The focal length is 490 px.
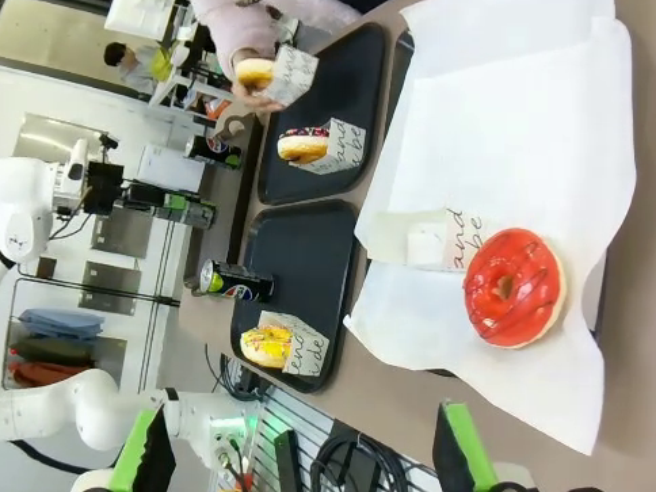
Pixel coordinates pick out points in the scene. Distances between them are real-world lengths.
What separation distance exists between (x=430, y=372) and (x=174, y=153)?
3.43m

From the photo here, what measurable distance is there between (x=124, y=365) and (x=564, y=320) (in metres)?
3.61

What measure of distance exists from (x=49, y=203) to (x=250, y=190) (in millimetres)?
341

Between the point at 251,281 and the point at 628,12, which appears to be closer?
the point at 628,12

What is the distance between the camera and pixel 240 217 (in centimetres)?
85.6

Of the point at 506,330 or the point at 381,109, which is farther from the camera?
the point at 381,109

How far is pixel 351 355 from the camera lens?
56.2cm

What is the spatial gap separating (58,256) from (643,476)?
3696 mm

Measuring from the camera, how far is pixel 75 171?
0.68 metres

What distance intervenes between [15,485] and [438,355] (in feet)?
12.85

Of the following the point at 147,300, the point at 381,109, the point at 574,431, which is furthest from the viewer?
the point at 147,300

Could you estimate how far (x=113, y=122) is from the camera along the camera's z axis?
352.3cm

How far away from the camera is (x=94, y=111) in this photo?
3464 millimetres

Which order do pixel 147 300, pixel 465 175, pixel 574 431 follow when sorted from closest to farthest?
pixel 574 431
pixel 465 175
pixel 147 300

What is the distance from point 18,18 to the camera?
10.443 feet

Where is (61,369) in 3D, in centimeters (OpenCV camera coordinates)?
(-195.6, 89.7, 320.0)

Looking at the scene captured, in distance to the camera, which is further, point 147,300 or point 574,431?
point 147,300

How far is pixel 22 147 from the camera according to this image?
3.23 meters

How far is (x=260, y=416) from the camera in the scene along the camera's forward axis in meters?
0.93

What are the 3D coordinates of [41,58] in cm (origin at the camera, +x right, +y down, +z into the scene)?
(-223.1, -154.0, 328.5)

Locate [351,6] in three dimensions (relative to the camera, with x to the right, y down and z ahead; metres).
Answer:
(0.049, -0.421, 0.801)

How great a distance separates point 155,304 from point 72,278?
2.159 feet

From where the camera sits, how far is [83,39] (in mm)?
3421
